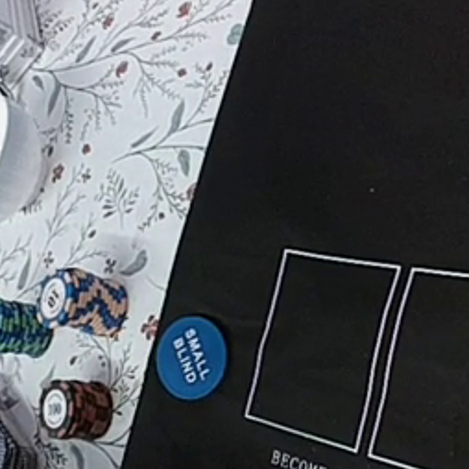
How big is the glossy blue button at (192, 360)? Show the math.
Physical size ≈ 4.9 cm
Edges: (192, 316), (192, 399)
Size in pixels = 399 − 316 = 83 px
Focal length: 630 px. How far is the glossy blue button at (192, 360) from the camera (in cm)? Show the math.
Distance = focal length × physical size / size in pixels = 630 × 4.9 / 83 = 37.2 cm
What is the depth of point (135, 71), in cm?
48.6
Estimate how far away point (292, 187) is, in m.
0.357
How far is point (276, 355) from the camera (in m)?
0.340
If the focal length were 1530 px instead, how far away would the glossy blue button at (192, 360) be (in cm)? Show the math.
Distance = focal length × physical size / size in pixels = 1530 × 4.9 / 83 = 90.3 cm
